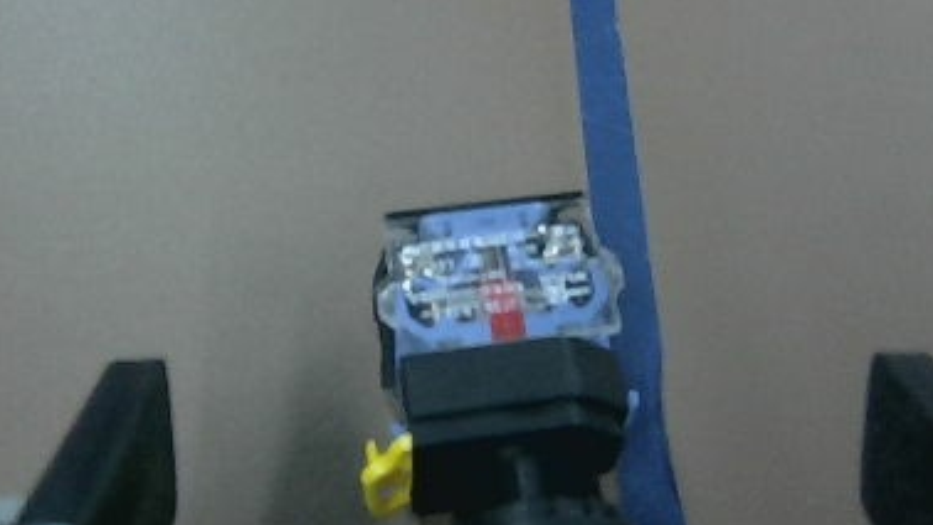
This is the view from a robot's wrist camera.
Query: in gripper frame, up/down to the toppled button at [507, 378]?
Result: Up: 0.1 cm.
Query: Find the distance between the toppled button at [507, 378] and the camera.
Result: 16.1 cm.
Query: Give me the side offset to the toppled button at [507, 378], measured from the fingertips.
Result: Left: 0.1 cm.
